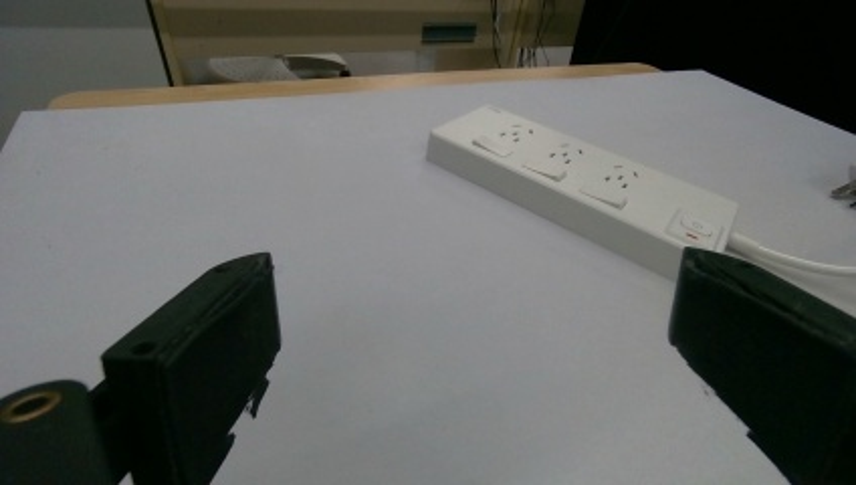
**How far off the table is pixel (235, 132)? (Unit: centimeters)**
It's 0.0 centimeters up.

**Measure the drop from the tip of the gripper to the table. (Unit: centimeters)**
The tips are 9.8 centimeters up.

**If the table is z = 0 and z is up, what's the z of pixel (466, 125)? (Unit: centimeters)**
It's 2.5 centimeters up.

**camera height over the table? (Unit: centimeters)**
It's 17.5 centimeters up.

